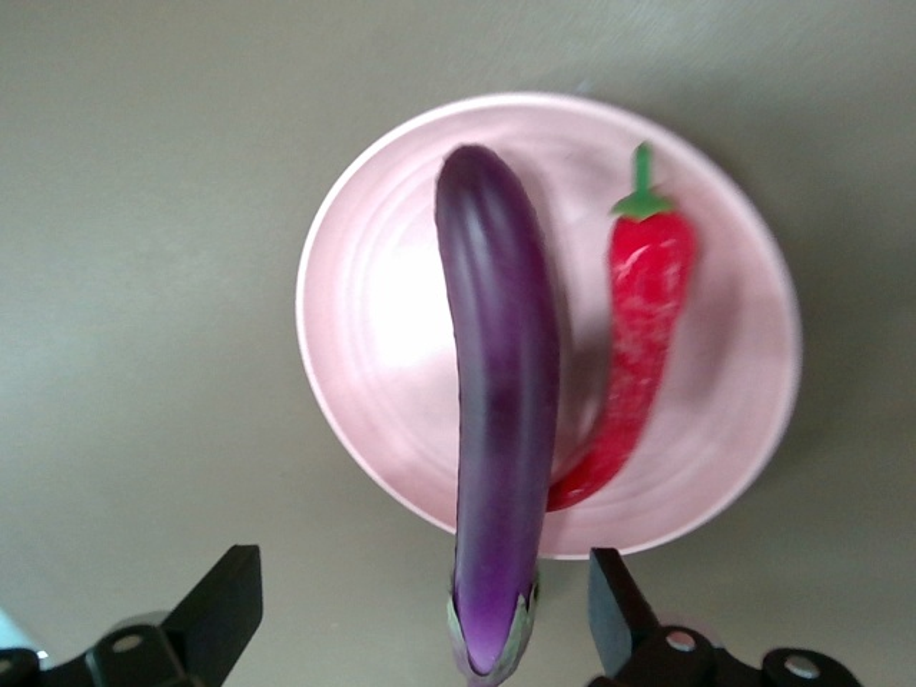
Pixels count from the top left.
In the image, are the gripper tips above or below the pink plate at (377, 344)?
In the image, the gripper tips are below the pink plate at (377, 344).
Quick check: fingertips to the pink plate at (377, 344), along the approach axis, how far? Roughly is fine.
In the gripper's forward direction, the gap from the tips to the pink plate at (377, 344) measures 10 centimeters.
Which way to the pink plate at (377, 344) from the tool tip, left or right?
With respect to the fingers, the pink plate at (377, 344) is located on the left.
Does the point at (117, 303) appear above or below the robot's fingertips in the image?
In the image, the point at (117, 303) is above the robot's fingertips.
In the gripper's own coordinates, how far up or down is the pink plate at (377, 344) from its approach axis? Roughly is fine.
The up/down move of the end effector in its own frame that lines it up with the pink plate at (377, 344) is 6 centimeters up.
